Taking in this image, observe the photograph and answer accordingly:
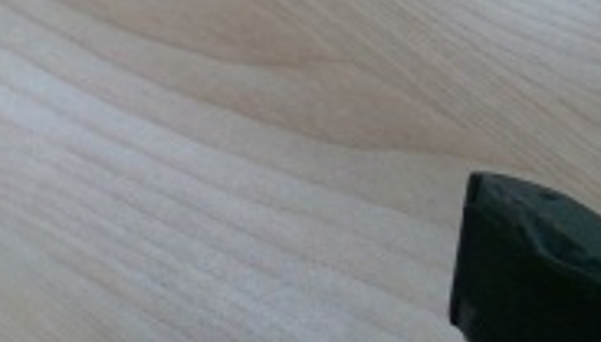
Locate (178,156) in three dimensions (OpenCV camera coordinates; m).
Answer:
(-0.029, -0.004, 0.170)

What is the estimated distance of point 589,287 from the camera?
0.263 feet

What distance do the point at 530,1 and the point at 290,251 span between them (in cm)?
9.8

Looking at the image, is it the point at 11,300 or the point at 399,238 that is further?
the point at 399,238

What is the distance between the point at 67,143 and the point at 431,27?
100 millimetres

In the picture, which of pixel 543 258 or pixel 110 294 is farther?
pixel 110 294

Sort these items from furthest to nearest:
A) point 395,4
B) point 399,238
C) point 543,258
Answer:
point 395,4
point 399,238
point 543,258

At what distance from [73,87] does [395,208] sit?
83 millimetres

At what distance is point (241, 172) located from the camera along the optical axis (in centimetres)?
17.2

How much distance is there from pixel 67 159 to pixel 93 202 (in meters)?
0.013

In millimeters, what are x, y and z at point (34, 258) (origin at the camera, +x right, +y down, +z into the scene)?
(-60, 20, 154)

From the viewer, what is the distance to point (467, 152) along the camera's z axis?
186 millimetres

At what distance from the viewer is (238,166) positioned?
0.566 feet

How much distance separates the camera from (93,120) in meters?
0.169

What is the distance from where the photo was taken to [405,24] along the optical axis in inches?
7.77

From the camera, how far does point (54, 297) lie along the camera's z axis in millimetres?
152

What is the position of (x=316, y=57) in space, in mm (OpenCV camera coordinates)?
(3, -29, 188)

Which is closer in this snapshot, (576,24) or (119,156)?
(119,156)

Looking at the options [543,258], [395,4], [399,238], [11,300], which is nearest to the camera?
[543,258]

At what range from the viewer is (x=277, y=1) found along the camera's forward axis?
0.192m

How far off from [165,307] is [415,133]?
75 millimetres

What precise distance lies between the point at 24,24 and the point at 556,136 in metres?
0.137

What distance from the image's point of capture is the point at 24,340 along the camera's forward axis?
0.147 meters
